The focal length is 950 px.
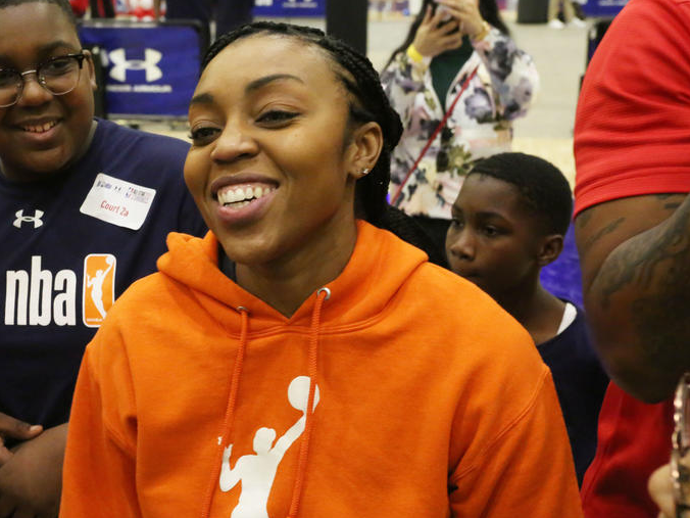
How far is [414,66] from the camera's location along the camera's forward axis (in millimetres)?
3800

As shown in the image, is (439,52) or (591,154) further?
(439,52)

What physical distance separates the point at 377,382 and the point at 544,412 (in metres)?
0.23

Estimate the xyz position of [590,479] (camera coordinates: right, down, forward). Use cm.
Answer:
(38, 35, 151)

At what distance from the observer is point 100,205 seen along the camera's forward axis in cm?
183

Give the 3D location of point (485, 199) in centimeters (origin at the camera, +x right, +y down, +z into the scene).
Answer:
(40, -17, 279)

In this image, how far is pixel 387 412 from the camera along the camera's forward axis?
1300 mm

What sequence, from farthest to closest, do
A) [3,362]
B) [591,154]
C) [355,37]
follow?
[355,37], [3,362], [591,154]

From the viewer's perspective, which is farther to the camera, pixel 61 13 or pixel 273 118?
pixel 61 13

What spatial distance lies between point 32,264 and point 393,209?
2.30 feet

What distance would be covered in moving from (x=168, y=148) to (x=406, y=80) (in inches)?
81.0

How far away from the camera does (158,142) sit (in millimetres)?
1918

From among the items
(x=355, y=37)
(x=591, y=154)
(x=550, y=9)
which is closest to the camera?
(x=591, y=154)

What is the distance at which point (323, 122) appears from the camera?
139cm

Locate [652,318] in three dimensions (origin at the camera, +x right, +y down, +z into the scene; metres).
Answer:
(0.35, 0.07, 1.11)

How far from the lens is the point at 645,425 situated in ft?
4.47

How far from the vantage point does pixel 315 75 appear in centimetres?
141

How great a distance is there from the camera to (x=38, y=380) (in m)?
1.78

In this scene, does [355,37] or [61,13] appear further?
[355,37]

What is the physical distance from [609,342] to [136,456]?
670 millimetres

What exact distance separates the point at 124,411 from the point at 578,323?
1.43 metres

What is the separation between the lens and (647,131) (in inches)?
48.2

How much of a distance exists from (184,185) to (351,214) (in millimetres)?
481
